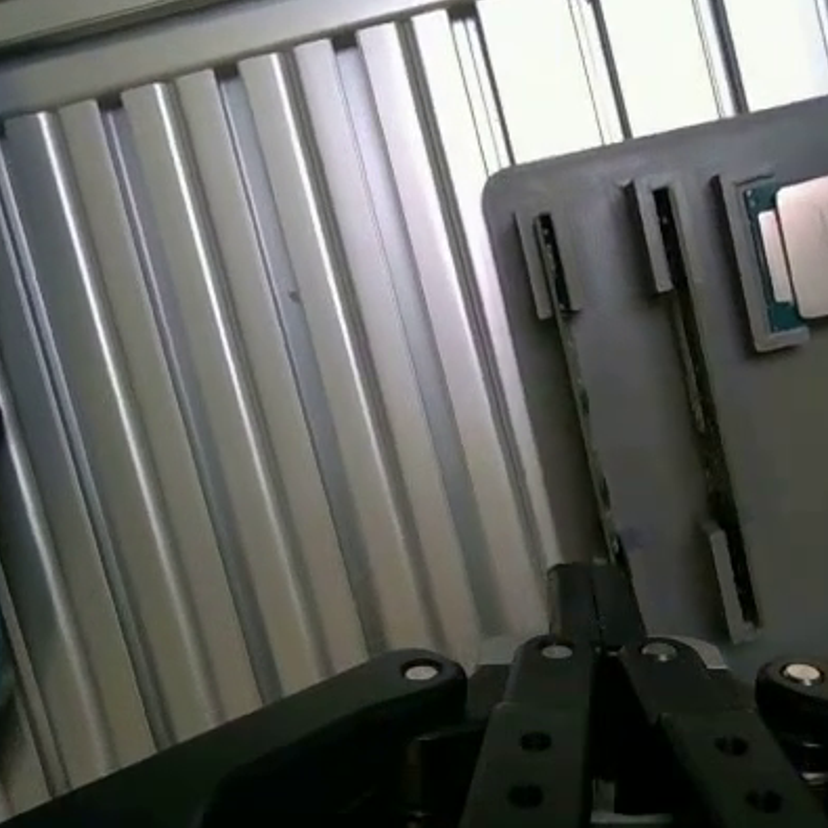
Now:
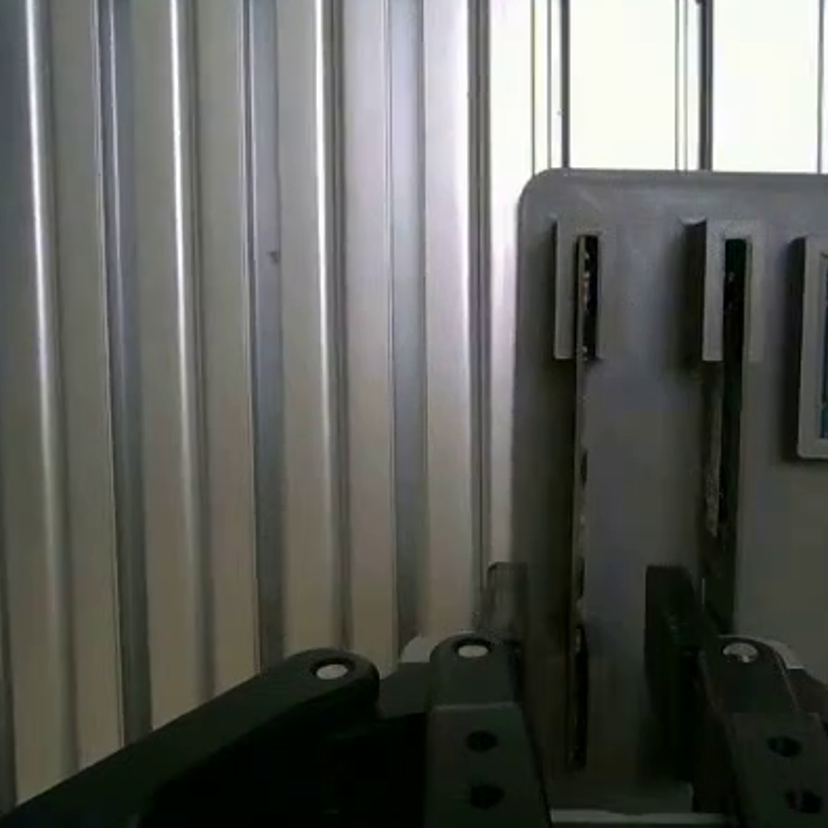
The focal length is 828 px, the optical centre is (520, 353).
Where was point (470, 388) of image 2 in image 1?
[479, 363]
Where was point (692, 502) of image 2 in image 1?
[682, 410]
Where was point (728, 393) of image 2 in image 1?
[685, 313]
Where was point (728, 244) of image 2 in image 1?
[655, 194]
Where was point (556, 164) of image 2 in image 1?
[505, 164]
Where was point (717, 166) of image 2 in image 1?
[636, 133]
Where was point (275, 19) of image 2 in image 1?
[248, 103]
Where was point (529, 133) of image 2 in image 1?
[476, 144]
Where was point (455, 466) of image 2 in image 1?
[482, 430]
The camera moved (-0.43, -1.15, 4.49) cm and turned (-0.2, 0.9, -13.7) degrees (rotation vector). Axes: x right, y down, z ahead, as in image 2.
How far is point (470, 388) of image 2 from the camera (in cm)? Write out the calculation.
Match in image 1: (479, 363)
Lens distortion: small
Corrected for the turn = (479, 363) rotated by (0.2, -0.9, 13.7) degrees = (465, 349)
Disparity in y = 349 - 388 = -39 px
Pixels from centre = 349 - 353 = -4 px
Depth = (focal length · move down - pixels from centre · move ahead) / disparity = (828 · (-1.15) - (-4) · 4.49) / (-39) = (-952.2 - (-17.96)) / (-39) = -934.24 / (-39) = 24.0 cm
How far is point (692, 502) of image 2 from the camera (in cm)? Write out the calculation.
Match in image 1: (682, 410)
Lens distortion: small
Corrected for the turn = (682, 410) rotated by (0.2, -0.9, 13.7) degrees = (651, 442)
Disparity in y = 442 - 502 = -60 px
Pixels from centre = 442 - 353 = 89 px
Depth = (focal length · move down - pixels from centre · move ahead) / disparity = (828 · (-1.15) - 89 · 4.49) / (-60) = (-952.2 - 399.61) / (-60) = -1351.81 / (-60) = 22.5 cm
